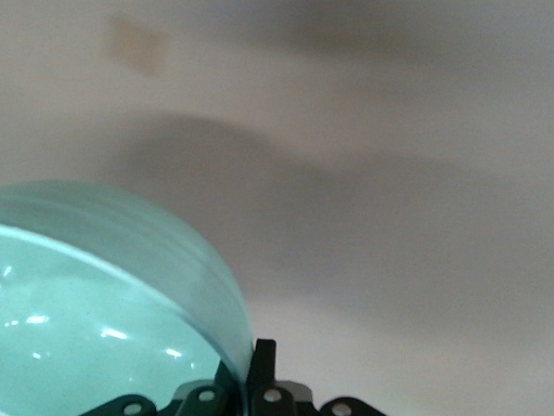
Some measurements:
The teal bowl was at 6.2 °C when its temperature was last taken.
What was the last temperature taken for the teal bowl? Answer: The teal bowl was at 6.2 °C.
which is deeper the surface at <37, 271> or the surface at <41, 72> Answer: the surface at <41, 72>
farther from camera: the green bowl located at <73, 309> than the surface at <327, 361>? (yes/no) Answer: no
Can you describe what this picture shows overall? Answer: A shiny teal bowl is at the lower left, with a black gripper at its rim along the bottom edge. Behind it is a plain, pale surface with soft shadows across it. There is also a faint tan square patch near the top left.
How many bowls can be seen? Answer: One bowl
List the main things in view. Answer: A teal bowl, a black gripper and a pale surface
